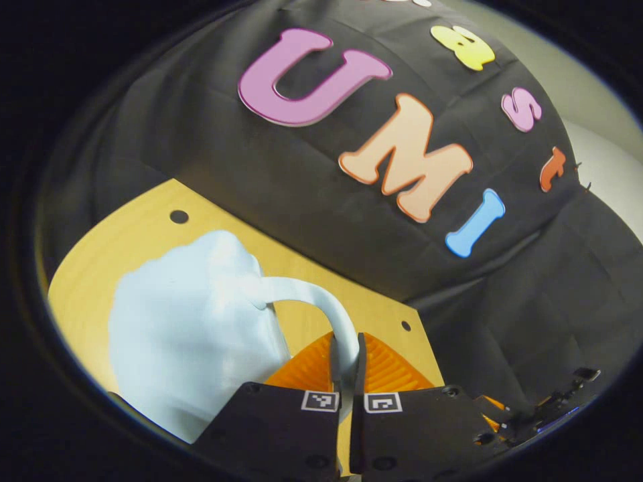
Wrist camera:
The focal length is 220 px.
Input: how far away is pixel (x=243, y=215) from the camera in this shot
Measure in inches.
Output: Depth: 23.4 in.
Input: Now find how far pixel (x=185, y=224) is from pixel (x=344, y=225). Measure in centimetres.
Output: Best guess: 43.5 cm.
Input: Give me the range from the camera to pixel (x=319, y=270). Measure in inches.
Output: Looks like 26.8 in.
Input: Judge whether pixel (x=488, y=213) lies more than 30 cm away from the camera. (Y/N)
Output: Y
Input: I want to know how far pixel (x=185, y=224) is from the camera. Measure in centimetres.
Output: Pixel (x=185, y=224) sits about 47.5 cm away.
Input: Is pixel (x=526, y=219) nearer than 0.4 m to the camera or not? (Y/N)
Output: N
